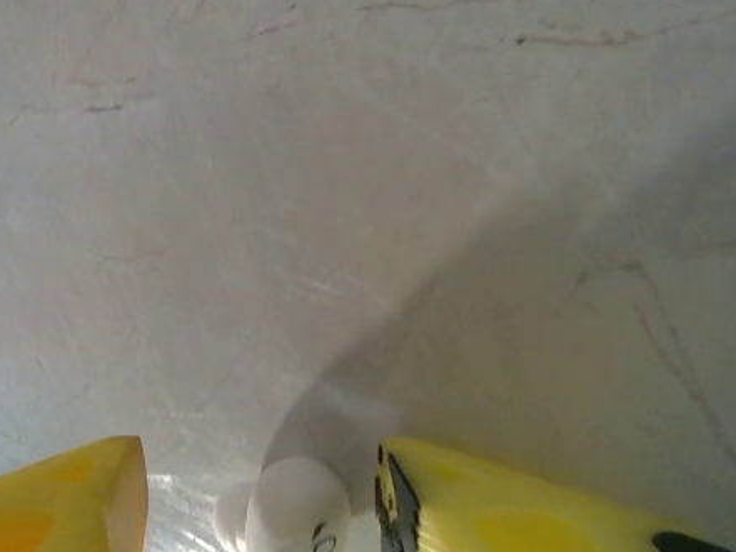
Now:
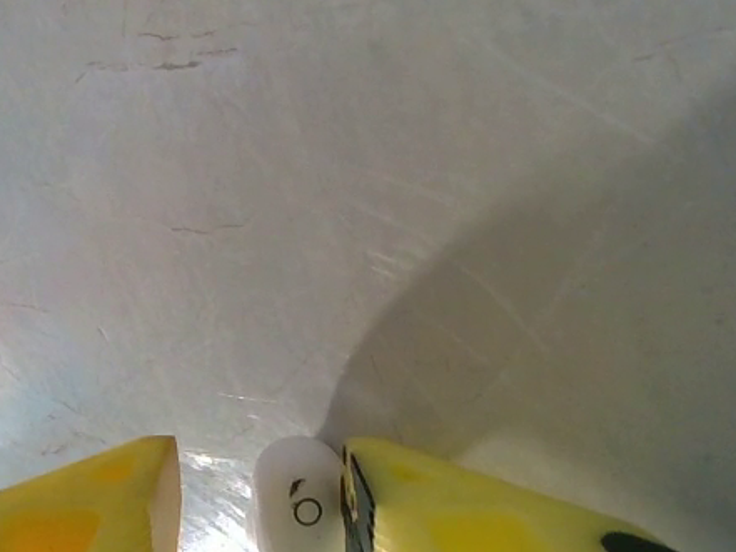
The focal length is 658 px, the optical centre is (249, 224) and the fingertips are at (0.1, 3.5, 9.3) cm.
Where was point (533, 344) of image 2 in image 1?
[416, 345]
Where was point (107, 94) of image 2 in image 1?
[40, 135]
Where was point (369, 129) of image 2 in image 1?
[271, 162]
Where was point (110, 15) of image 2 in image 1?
[42, 64]
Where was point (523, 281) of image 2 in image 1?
[404, 289]
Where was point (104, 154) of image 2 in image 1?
[38, 190]
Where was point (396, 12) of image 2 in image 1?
[288, 62]
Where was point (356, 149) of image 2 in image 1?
[261, 180]
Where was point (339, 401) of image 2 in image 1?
[261, 410]
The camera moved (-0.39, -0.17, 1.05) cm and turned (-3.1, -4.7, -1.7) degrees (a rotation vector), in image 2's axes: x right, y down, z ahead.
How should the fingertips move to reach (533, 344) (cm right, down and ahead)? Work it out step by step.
Same point in image 1: (416, 345)
Lens distortion: small
With the camera's turn undone = (416, 345) rotated by (3.1, 4.7, 1.7) degrees = (470, 317)
Shift in x = 470 - 533 = -63 px
Pixels from centre = 470 - 249 = 221 px
Depth = (focal length × move right - pixels from centre × move ahead) / shift = (658 × (-0.39) - 221 × 1.05) / (-63) = (-256.62 - 232.05) / (-63) = -488.67 / (-63) = 7.8 cm
Right of the camera = (x - centre x) × depth / focal length = (533 - 249) × 7.8 / 658 = 3.4 cm
Down from the camera = (y - centre y) × depth / focal length = (344 - 224) × 7.8 / 658 = 1.4 cm
From the fingertips = (right, down, depth) - fingertips = (3.4, 1.4, 7.8) - (0.1, 3.5, 9.3) = (3.3, -2.1, -1.5) cm
Between the fingers? no
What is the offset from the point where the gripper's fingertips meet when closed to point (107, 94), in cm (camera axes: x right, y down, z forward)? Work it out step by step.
Same point in image 1: (40, 135)
Lens distortion: small
With the camera's turn undone = (40, 135) rotated by (3.1, 4.7, 1.7) degrees = (100, 96)
Shift in x = 100 - 107 = -7 px, too small to triangulate
Depth by eye ≈ 11.4 cm
Right of the camera = (x - centre x) × depth / focal length = (107 - 249) × 11.4 / 658 = -2.5 cm
Down from the camera = (y - centre y) × depth / focal length = (94 - 224) × 11.4 / 658 = -2.3 cm
From the fingertips = (right, down, depth) - fingertips = (-2.5, -2.3, 11.4) - (0.1, 3.5, 9.3) = (-2.6, -5.8, 2.1) cm
Between the fingers? no
